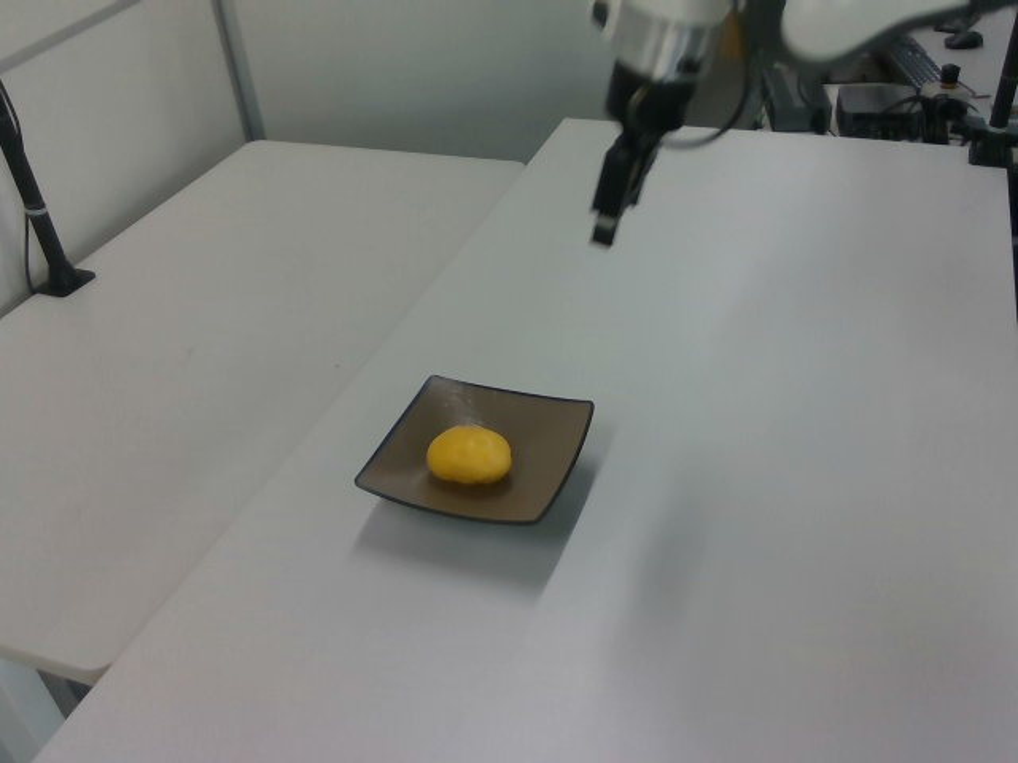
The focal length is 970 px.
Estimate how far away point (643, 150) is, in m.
0.88
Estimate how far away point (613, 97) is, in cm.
85.5
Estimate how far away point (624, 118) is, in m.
0.85
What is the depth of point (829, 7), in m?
0.68
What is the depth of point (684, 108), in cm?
84.9
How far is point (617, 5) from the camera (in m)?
0.82
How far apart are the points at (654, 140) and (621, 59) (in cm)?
8.4
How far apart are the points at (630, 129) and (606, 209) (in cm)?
7.2
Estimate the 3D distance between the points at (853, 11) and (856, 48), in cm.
3.3
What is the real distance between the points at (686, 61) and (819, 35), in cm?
13.4
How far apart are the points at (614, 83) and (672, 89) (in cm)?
5.3
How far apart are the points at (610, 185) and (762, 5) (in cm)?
20.5
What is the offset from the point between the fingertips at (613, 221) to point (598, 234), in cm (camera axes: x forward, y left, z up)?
-4.8, 1.9, -2.0
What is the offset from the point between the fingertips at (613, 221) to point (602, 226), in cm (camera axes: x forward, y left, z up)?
-5.7, 1.6, -1.4
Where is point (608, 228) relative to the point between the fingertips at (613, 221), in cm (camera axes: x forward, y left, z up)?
-5.8, 1.1, -1.6
